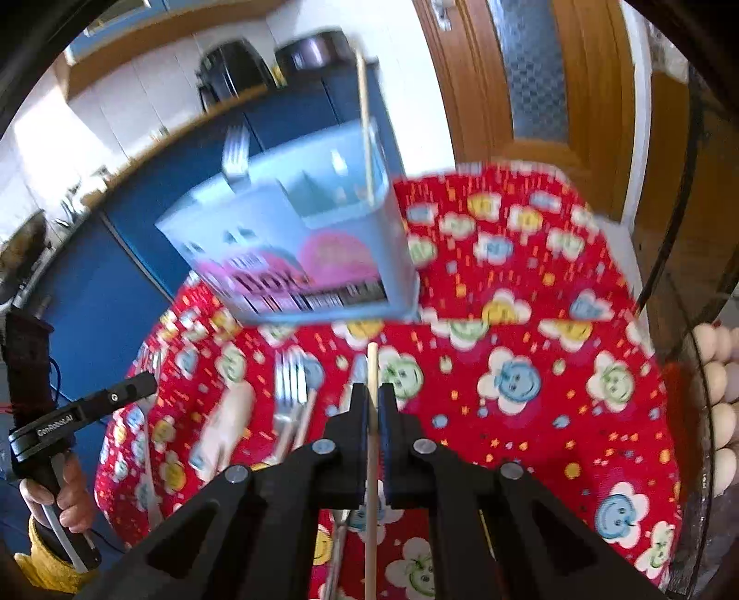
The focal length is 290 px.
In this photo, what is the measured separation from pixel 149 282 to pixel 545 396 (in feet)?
2.45

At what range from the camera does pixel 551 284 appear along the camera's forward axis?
193 mm

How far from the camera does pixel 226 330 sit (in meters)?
0.28

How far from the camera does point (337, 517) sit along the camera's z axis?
136 mm

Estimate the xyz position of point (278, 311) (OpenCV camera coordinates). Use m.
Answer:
(-0.078, -0.008, 0.233)

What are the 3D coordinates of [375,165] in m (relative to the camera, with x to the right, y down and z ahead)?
(0.003, -0.098, 0.159)

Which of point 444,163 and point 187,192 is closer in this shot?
point 187,192

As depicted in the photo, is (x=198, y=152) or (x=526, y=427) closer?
(x=526, y=427)

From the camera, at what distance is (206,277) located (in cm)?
22.0

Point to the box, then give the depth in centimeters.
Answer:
(295,249), 17.2 centimeters

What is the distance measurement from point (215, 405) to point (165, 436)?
76mm

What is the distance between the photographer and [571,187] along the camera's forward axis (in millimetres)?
262

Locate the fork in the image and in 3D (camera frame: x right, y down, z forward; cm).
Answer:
[235,153], at (-10.9, -13.6, 18.1)

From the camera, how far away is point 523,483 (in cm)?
6.4

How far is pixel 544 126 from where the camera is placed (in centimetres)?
80.6

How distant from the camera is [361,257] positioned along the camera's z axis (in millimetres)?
174

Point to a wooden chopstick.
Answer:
[372,461]

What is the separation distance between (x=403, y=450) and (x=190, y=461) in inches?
8.33

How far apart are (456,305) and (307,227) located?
12.7 centimetres

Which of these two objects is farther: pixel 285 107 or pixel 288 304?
pixel 285 107
